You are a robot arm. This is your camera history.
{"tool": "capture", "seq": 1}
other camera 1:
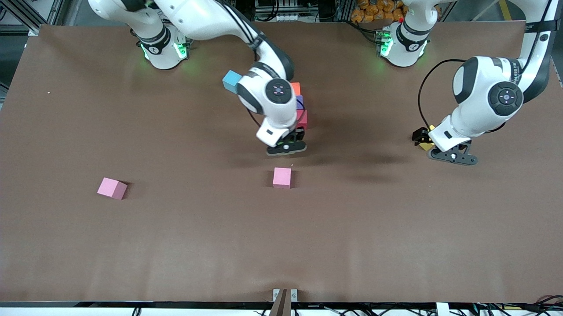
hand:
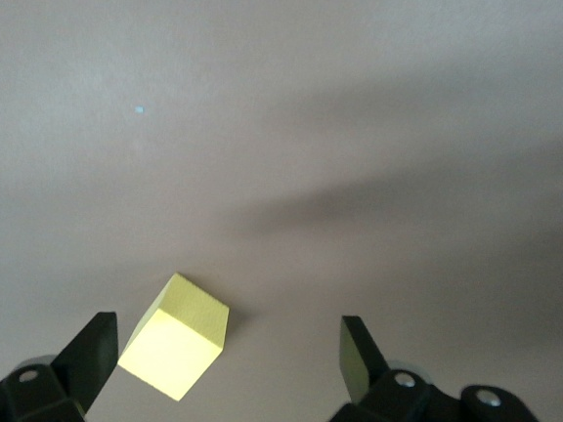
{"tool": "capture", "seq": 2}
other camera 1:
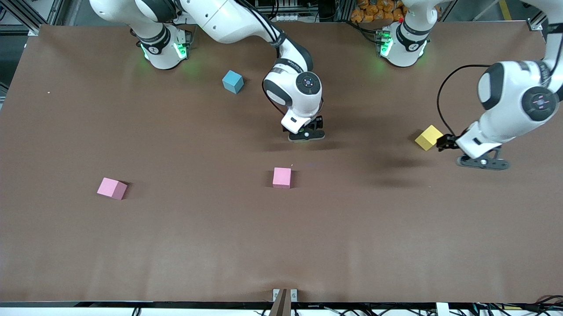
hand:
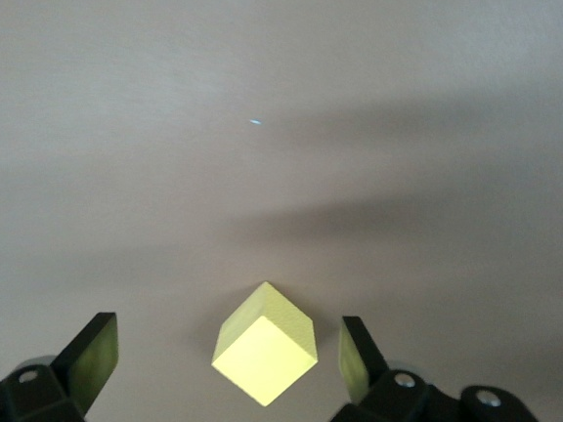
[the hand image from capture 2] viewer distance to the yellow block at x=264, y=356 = 11.9 inches.
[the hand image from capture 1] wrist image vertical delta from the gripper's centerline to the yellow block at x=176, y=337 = Down 2.4 inches.
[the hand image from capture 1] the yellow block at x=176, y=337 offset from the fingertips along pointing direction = 4.7 inches.
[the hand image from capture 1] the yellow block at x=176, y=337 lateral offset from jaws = Left 1.9 inches.
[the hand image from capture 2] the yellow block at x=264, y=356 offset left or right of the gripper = Right 0.7 inches.
